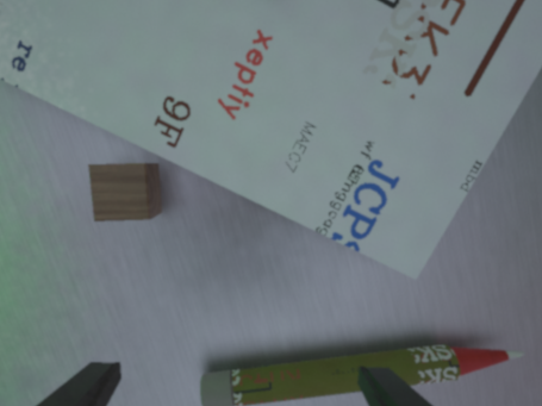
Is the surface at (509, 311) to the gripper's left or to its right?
right

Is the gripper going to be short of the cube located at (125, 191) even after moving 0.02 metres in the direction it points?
Yes.

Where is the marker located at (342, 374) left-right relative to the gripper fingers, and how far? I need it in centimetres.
4.1 right

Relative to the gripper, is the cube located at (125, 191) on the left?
Yes.

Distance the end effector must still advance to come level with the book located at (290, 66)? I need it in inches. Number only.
1.6

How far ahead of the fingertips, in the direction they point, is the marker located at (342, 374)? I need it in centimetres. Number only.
3.8

